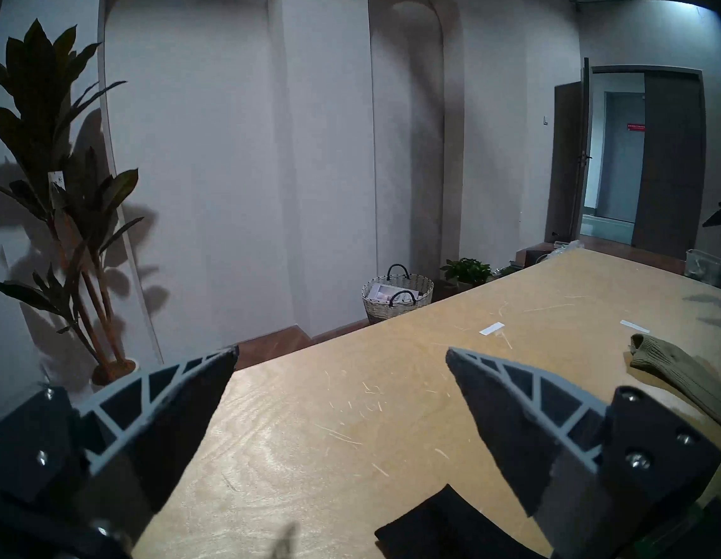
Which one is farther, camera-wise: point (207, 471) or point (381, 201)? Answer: Point (381, 201)
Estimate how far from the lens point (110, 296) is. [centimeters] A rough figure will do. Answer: Approximately 116 cm
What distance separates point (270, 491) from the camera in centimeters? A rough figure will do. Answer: Approximately 21 cm
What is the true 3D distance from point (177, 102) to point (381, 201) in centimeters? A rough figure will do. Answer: Approximately 130 cm
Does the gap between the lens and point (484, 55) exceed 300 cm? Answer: No
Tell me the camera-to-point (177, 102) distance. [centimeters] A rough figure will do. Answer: Approximately 124 cm
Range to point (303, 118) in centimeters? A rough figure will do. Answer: Approximately 142 cm
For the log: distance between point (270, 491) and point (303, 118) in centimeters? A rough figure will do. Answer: Approximately 155 cm
